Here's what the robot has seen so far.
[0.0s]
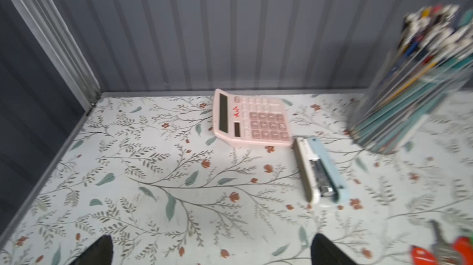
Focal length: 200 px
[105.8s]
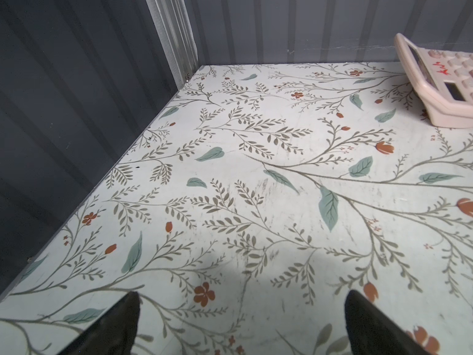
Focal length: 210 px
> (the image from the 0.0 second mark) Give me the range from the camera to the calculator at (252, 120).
14.7 inches from the camera.
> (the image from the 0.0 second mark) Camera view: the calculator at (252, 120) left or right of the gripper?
Right.
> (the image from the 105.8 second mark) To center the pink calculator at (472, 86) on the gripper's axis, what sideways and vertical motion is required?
8.8 inches to the right and 3.0 inches up, roughly.
